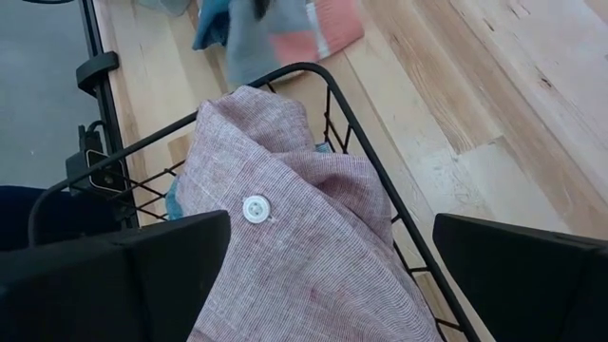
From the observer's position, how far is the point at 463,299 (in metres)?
0.25

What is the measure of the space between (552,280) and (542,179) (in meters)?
0.25

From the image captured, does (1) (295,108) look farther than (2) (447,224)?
Yes

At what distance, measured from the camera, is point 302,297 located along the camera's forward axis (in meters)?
0.15

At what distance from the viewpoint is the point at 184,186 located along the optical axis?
0.18 m

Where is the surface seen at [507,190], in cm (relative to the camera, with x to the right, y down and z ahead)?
(17.8, 1.5, 26.7)

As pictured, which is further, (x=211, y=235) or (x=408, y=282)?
(x=408, y=282)

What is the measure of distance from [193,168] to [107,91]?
0.31 meters

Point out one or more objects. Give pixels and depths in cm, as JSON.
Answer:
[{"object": "basket", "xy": [362, 133], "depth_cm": 17.4}]

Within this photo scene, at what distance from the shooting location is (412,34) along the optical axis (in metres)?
0.33

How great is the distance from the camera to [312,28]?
355 millimetres

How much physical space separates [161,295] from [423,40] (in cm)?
34.0

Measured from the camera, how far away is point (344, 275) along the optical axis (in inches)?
5.52

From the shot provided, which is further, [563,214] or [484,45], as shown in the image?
[484,45]

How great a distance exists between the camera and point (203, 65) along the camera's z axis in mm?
374

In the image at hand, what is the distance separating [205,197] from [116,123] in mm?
290

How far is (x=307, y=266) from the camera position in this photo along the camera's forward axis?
0.15 meters

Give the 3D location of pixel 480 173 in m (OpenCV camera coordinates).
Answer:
(0.158, 0.000, 0.275)
